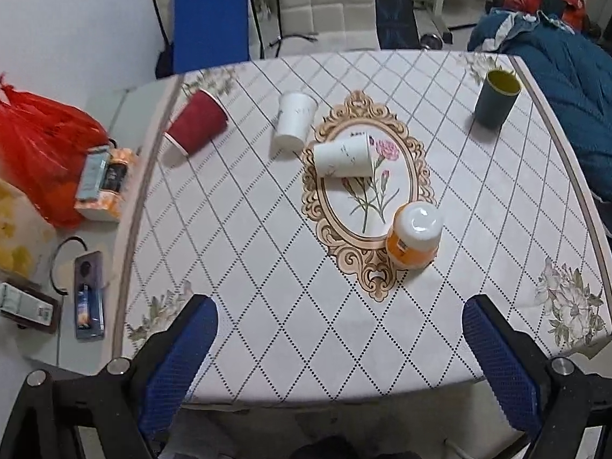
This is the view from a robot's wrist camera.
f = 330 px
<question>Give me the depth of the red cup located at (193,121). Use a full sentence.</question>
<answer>The red cup located at (193,121) lies at roughly 53.8 cm from the camera.</answer>
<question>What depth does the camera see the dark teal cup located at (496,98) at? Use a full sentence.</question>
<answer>Measured from the camera, the dark teal cup located at (496,98) is 51.6 cm away.</answer>
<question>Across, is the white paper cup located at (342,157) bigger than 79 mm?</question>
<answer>No</answer>
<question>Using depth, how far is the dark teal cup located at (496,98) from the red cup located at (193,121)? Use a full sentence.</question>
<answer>From the dark teal cup located at (496,98) to the red cup located at (193,121) it is 54.2 cm.</answer>
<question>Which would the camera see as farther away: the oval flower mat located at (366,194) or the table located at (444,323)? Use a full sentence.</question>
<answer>In terms of distance to the camera, between the oval flower mat located at (366,194) and the table located at (444,323) the larger belongs to the oval flower mat.</answer>
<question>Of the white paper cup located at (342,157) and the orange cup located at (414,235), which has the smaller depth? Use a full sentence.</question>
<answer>Of the white paper cup located at (342,157) and the orange cup located at (414,235), the one in front from the camera's view is the orange cup.</answer>
